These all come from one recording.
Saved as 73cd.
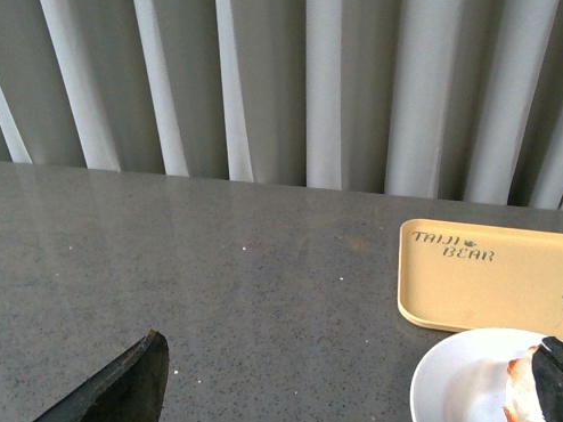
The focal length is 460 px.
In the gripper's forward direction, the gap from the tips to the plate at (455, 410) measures 178 mm.
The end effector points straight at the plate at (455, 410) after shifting 113 mm right and 228 mm down.
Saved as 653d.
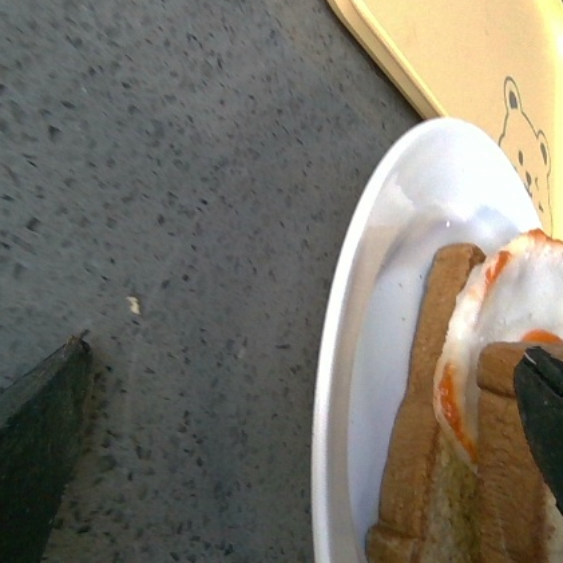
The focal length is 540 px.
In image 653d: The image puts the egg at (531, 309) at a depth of 187 mm.
